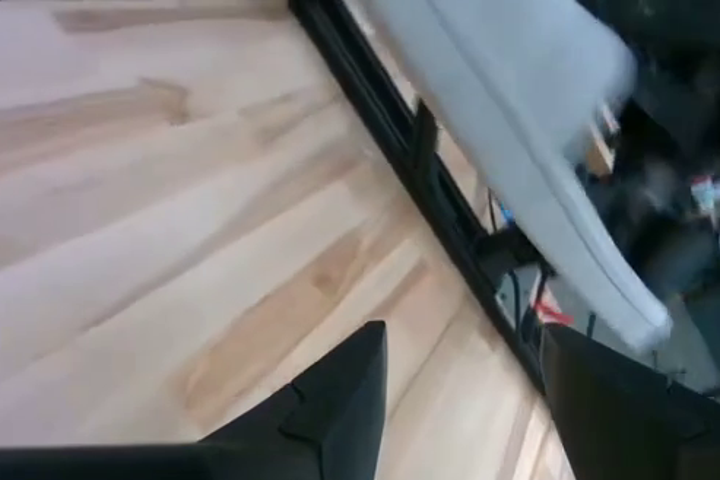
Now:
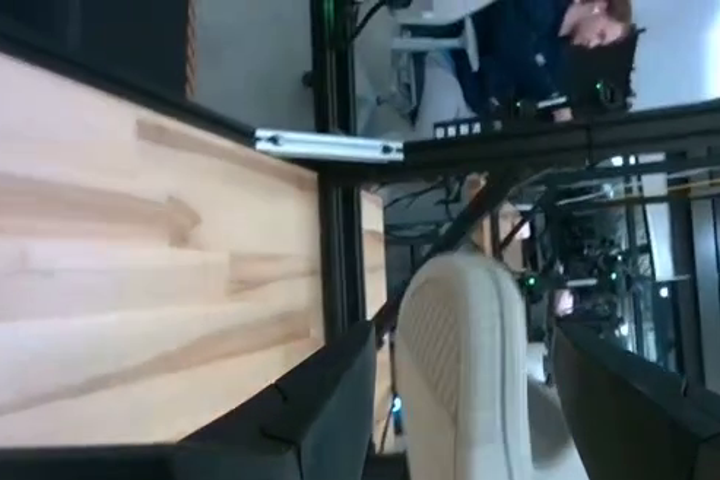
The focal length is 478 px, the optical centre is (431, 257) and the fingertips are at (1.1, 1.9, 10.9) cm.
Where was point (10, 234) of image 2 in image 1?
[1, 171]
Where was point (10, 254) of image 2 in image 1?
[15, 184]
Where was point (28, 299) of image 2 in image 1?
[49, 221]
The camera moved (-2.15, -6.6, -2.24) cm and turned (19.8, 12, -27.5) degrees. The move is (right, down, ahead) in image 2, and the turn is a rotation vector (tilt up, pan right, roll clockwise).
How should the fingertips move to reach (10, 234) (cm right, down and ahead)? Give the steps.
In image 1: (1, 171)
Lens distortion: small
Corrected for the turn = (1, 171) rotated by (-19.8, -12, 27.5) degrees = (-100, 89)
Disparity in y = 89 − 234 = -145 px
Pixels from centre = 89 − 257 = -168 px
Depth = (focal length × move down − pixels from centre × move ahead) / disparity = (478 × (-6.6) − (-168) × (-2.24)) / (-145) = (-3154.8 − 376.32) / (-145) = -3531.12 / (-145) = 24.4 cm
Right of the camera ≈ -21.8 cm
Down from the camera ≈ -1.2 cm
Offset = (right, down, depth) − fingertips = (-21.8, -1.2, 24.4) − (1.1, 1.9, 10.9) = (-22.9, -3.1, 13.5) cm
If I closed now, would that point be between the fingertips? no
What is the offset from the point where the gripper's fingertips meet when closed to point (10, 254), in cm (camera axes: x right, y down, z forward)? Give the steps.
In image 1: (15, 184)
Lens distortion: small
Corrected for the turn = (15, 184) rotated by (-19.8, -12, 27.5) degrees = (-96, 108)
Disparity in y = 108 − 254 = -146 px
Pixels from centre = 108 − 257 = -149 px
Depth = (focal length × move down − pixels from centre × move ahead) / disparity = (478 × (-6.6) − (-149) × (-2.24)) / (-146) = (-3154.8 − 333.76) / (-146) = -3488.56 / (-146) = 23.9 cm
Right of the camera ≈ -21.4 cm
Down from the camera ≈ -0.2 cm
Offset = (right, down, depth) − fingertips = (-21.4, -0.2, 23.9) − (1.1, 1.9, 10.9) = (-22.5, -2.1, 13.0) cm
If I closed now, would that point be between the fingertips? no
